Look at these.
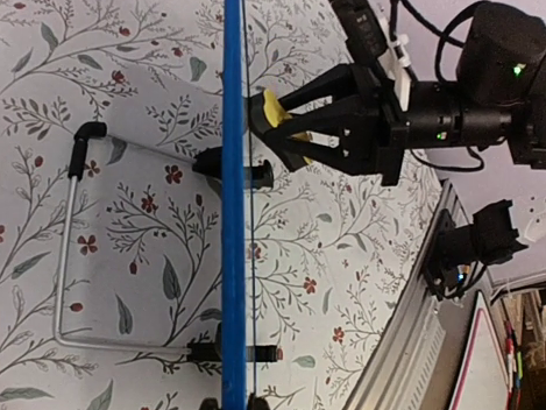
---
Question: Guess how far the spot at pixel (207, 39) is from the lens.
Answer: 0.386 m

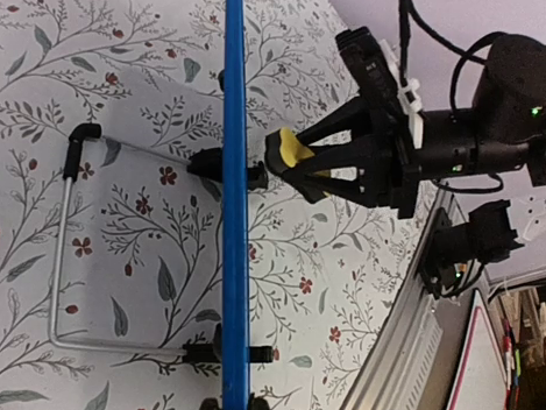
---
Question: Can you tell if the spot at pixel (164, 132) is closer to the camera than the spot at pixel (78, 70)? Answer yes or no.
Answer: No

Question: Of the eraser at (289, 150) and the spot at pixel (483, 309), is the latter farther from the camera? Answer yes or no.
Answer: Yes

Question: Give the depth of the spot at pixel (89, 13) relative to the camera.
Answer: 0.294 m

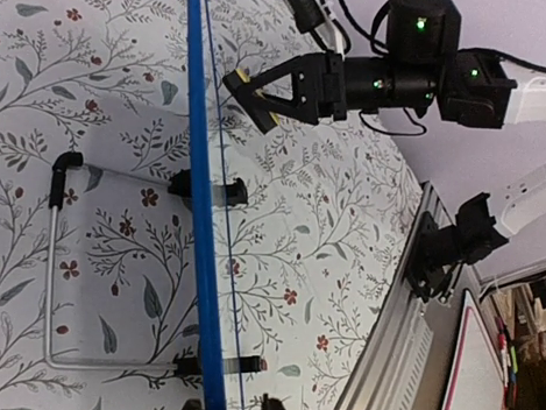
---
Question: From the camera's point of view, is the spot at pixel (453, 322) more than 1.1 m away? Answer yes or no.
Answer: No

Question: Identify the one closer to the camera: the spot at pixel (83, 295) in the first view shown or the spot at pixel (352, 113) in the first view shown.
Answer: The spot at pixel (83, 295) in the first view shown

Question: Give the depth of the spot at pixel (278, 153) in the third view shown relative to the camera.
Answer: 0.459 m

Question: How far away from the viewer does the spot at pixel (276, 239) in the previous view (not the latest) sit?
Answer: 0.367 m

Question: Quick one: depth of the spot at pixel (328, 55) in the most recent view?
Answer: 0.338 m

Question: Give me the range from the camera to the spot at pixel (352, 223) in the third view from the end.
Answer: 0.461 m

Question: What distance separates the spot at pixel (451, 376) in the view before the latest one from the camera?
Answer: 0.550 m

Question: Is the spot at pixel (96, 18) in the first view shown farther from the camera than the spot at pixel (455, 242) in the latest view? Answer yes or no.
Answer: No

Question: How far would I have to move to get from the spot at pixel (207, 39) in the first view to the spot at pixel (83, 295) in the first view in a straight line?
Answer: 0.287 m

